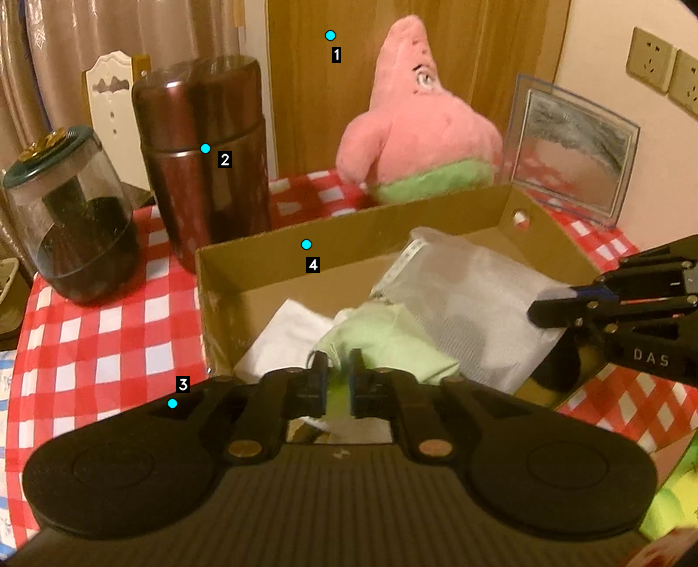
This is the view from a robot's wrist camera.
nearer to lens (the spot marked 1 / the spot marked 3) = spot marked 3
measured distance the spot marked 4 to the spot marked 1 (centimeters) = 25.1
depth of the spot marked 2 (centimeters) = 21.8
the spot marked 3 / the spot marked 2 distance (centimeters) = 20.3
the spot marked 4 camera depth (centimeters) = 27.7
